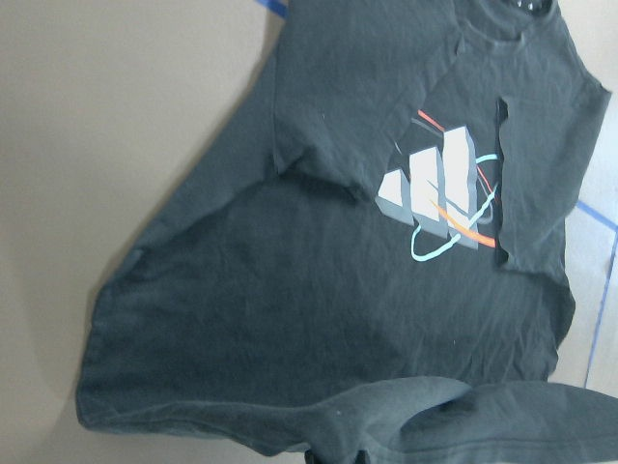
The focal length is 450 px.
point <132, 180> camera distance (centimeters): 28.4
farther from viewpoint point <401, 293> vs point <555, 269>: point <555, 269>
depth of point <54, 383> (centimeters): 26.9
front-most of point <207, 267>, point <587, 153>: point <207, 267>
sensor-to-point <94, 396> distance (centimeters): 28.1
